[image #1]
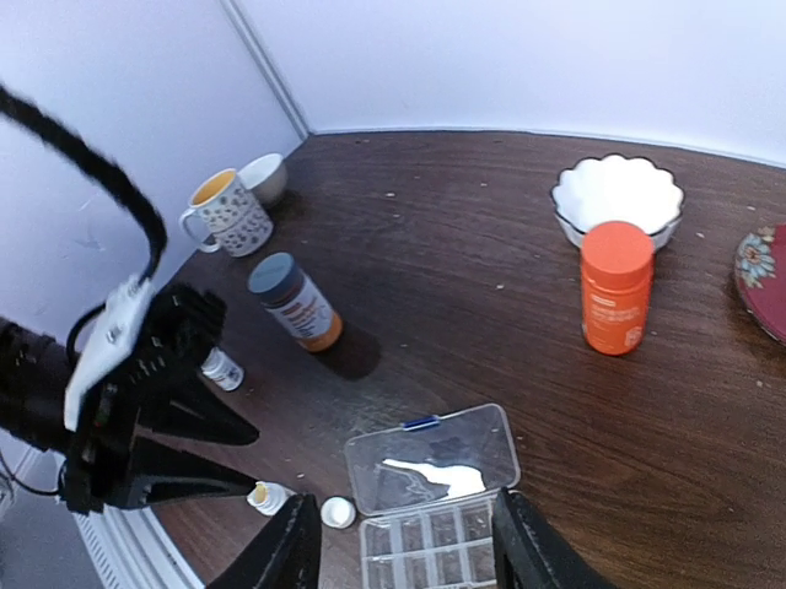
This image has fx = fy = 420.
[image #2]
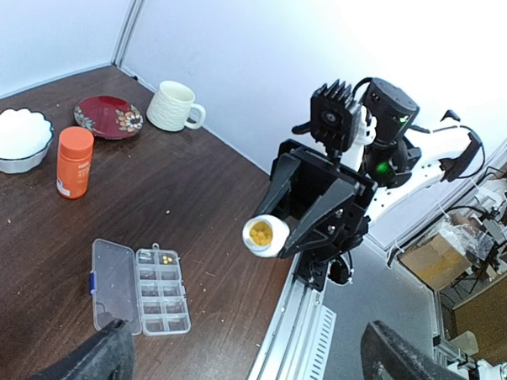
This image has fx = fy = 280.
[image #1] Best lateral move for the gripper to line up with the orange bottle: right.
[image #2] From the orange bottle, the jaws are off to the right as seen in the photo.
